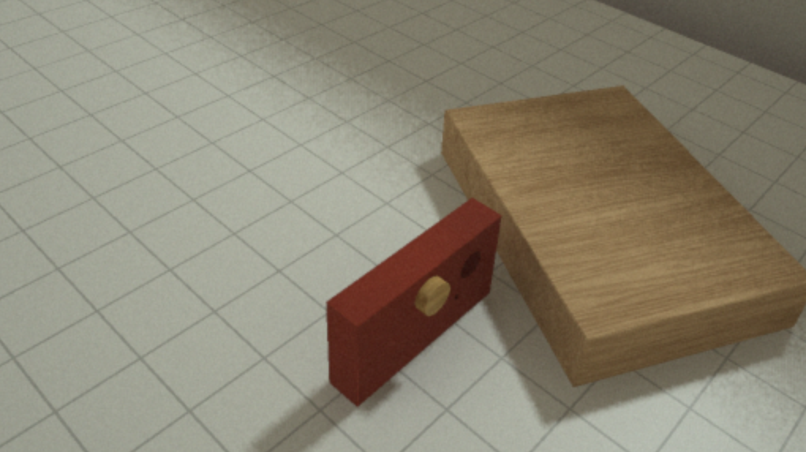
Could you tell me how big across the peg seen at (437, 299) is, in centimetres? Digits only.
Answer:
1.9
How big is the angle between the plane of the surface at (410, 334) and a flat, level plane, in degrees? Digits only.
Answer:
90
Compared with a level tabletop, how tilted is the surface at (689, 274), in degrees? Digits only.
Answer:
0
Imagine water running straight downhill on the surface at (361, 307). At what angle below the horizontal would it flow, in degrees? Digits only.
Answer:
0
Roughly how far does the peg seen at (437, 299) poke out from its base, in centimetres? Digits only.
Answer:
0.7
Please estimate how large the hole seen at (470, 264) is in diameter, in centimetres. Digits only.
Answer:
1.7
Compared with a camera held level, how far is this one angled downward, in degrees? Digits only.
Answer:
42
